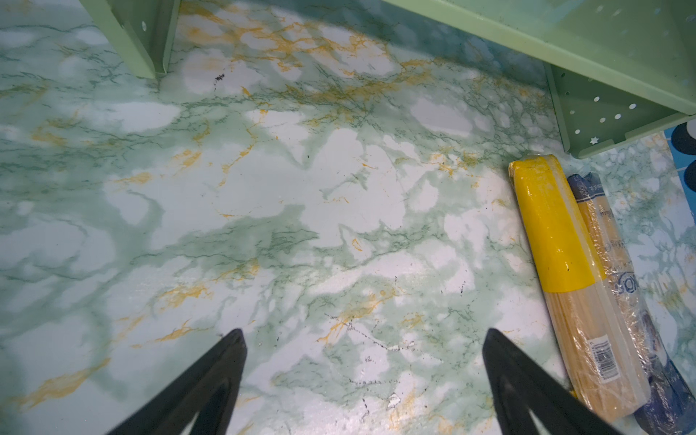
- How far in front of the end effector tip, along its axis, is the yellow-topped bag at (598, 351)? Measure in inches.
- I'd say 3.6 in.
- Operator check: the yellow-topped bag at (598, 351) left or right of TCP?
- The yellow-topped bag at (598, 351)? right.
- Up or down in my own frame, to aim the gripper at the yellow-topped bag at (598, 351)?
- Move the gripper down.
